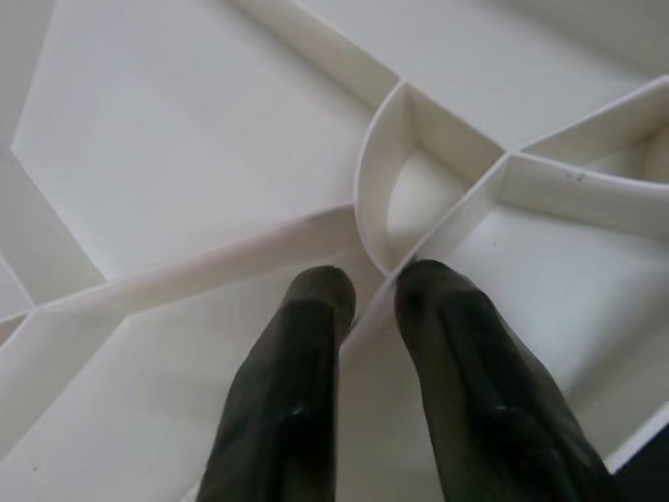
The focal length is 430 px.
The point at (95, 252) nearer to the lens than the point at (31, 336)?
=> no
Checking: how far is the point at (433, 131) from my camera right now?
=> 11.7cm
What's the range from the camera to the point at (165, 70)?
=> 17.4cm
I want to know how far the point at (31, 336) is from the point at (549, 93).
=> 17.1cm
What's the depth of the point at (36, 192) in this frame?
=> 18.2cm
